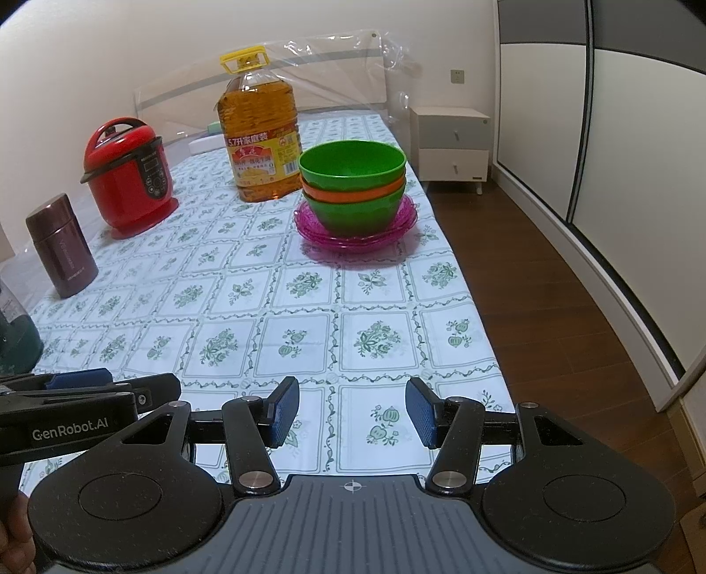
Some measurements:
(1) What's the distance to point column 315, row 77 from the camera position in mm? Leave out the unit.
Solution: 1541
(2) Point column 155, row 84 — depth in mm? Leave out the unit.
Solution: 1480
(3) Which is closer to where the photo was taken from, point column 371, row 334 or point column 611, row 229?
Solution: point column 371, row 334
